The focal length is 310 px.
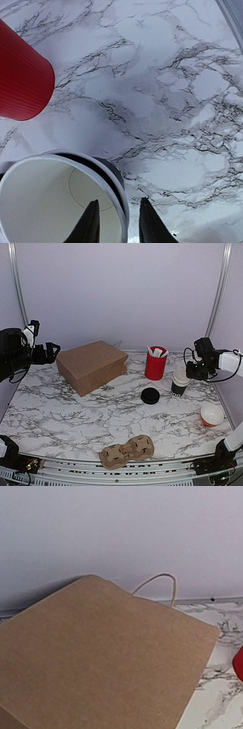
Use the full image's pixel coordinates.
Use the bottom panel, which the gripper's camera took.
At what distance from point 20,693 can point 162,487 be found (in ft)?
1.360

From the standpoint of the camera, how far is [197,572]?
699 millimetres

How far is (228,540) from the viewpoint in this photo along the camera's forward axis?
663mm

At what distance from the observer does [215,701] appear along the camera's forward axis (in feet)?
1.666

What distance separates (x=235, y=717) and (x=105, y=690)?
11.08 inches

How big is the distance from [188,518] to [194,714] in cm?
36.8

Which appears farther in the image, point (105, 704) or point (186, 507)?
point (186, 507)

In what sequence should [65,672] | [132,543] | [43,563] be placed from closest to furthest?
[65,672], [43,563], [132,543]

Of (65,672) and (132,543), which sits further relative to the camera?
(132,543)

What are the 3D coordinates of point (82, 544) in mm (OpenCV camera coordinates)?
(-69, -113, 544)

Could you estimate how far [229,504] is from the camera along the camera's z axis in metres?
0.592

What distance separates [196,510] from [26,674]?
44.3 centimetres

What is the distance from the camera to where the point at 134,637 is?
16.63 inches

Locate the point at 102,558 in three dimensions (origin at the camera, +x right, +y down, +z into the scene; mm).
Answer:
(-36, -94, 581)

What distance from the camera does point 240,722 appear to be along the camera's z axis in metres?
0.483

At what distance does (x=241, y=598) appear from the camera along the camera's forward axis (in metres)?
0.810

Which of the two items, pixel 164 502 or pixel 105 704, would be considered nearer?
pixel 105 704

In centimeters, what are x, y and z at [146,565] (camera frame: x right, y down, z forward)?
(5.3, -8.7, 63.2)

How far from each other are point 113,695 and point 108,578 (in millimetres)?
322

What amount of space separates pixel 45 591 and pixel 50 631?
0.199 meters

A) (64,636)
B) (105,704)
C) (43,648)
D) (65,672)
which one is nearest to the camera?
(105,704)

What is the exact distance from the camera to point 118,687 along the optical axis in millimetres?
348

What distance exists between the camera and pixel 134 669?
14.75 inches
